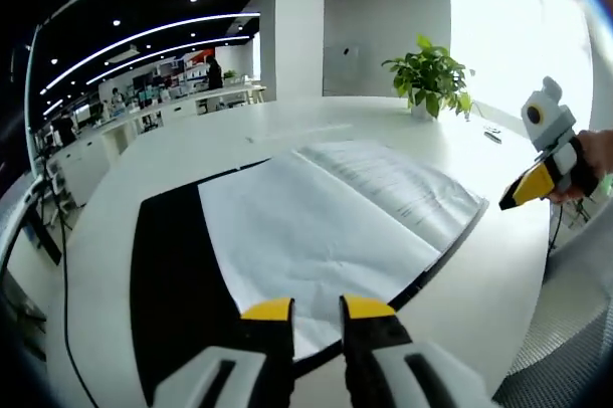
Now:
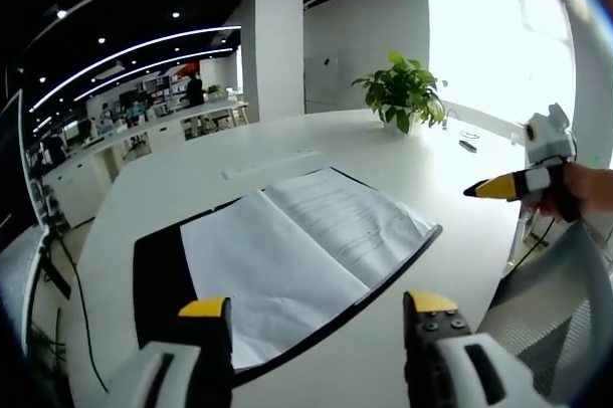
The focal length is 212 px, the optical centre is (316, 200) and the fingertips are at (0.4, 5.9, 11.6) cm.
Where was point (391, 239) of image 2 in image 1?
[448, 204]
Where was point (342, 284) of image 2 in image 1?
[410, 246]
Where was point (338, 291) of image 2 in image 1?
[407, 254]
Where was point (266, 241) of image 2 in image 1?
[309, 198]
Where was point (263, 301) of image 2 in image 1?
[313, 267]
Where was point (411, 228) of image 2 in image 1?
[465, 196]
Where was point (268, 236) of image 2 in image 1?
[312, 193]
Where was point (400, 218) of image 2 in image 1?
[452, 186]
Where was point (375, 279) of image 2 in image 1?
[443, 243]
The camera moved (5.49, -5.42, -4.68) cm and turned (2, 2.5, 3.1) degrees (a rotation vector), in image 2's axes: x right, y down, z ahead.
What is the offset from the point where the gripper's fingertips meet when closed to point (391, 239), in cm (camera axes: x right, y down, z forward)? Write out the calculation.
In image 1: (448, 204)
Lens distortion: too large to triangulate
Depth by eye ≈ 29.9 cm
Right of the camera ≈ 11.3 cm
Down from the camera ≈ 5.8 cm
From the fingertips = (right, down, depth) - fingertips = (11.3, 5.8, 29.9) - (0.4, 5.9, 11.6) = (10.9, -0.1, 18.3) cm
Between the fingers? no
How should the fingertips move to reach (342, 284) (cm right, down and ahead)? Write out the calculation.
In image 1: (410, 246)
Lens distortion: too large to triangulate
Depth by eye ≈ 24.0 cm
Right of the camera ≈ 3.1 cm
Down from the camera ≈ 10.2 cm
From the fingertips = (right, down, depth) - fingertips = (3.1, 10.2, 24.0) - (0.4, 5.9, 11.6) = (2.7, 4.3, 12.4) cm
Between the fingers? no
